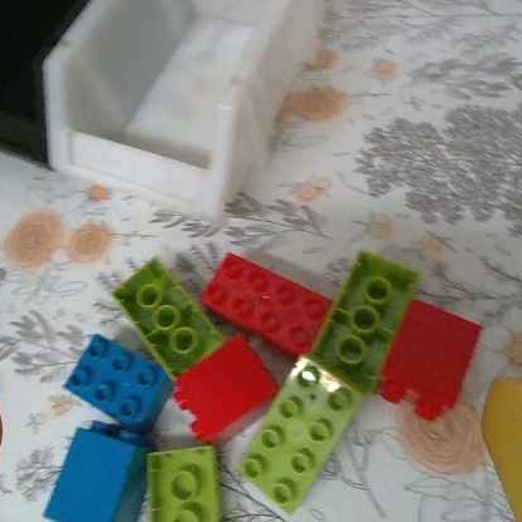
**Which way, right or left, is the correct direction to pan the camera to centre the blue brick at (118, 379)?**
left

**Knock the blue brick at (118, 379) into the lime green brick at (298, 433): which way does the lime green brick at (298, 433) go on camera, left or right?**
right

